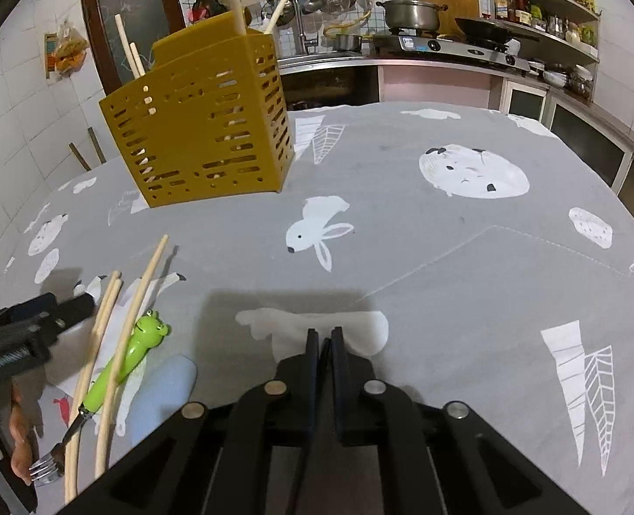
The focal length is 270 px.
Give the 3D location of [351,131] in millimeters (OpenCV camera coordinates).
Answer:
(37, -138, 268)

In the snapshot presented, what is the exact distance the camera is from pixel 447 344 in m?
0.112

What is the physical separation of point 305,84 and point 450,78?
0.585 metres

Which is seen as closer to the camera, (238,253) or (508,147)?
(238,253)

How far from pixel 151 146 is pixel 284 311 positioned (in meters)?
0.185

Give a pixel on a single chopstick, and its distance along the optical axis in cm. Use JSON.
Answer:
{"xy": [136, 310], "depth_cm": 12.9}

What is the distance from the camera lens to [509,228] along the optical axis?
15.4 centimetres

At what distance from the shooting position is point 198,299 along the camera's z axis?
151mm

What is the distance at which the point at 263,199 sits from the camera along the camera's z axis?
0.210 meters

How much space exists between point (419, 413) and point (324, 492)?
0.055m

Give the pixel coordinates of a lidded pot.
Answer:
(411, 11)

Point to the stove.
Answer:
(444,44)

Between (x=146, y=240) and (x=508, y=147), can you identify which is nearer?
(x=146, y=240)

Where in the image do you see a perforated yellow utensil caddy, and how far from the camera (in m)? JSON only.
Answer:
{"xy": [200, 126], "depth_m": 0.176}

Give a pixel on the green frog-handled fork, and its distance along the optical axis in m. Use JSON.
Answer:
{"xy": [136, 345], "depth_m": 0.122}

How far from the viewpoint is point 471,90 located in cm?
84.9

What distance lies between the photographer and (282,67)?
0.757 metres

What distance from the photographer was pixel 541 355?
0.095m

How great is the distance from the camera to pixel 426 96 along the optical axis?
34.43 inches

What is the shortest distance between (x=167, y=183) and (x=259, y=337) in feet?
0.584

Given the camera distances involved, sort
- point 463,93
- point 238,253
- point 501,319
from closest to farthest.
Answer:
point 501,319 → point 238,253 → point 463,93

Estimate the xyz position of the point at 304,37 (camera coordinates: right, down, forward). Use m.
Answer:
(-0.068, -1.095, 1.003)

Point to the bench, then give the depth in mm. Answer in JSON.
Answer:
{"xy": [453, 249], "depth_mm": 149}
